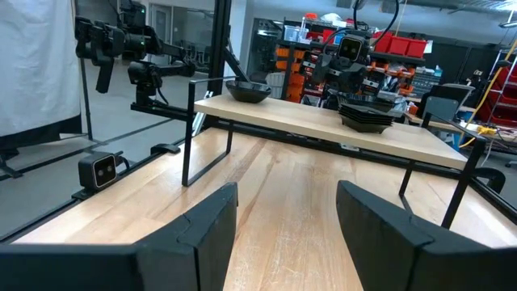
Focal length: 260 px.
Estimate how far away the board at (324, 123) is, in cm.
40.0
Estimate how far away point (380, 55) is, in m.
2.07
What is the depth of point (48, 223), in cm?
31.8
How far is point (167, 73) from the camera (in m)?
0.91
